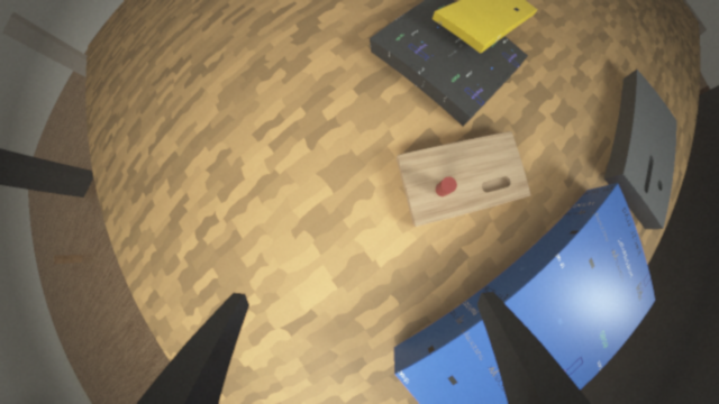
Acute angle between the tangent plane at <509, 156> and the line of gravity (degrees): 90°
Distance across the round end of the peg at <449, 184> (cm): 1 centimeter
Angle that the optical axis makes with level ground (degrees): 82°
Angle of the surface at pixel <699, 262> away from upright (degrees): 0°
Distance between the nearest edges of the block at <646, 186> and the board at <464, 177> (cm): 12 centimeters
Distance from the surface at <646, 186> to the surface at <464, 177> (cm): 23 centimeters
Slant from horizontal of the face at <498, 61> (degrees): 0°
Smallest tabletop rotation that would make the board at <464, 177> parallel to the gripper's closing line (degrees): 13°
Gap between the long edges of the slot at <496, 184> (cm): 1 centimeter
